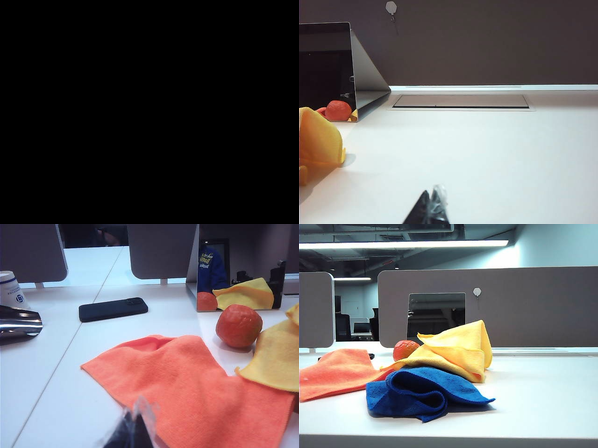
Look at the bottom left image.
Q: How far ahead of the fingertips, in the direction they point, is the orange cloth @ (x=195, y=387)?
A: About 119 mm, forward only.
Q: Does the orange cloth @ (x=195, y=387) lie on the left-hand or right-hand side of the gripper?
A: right
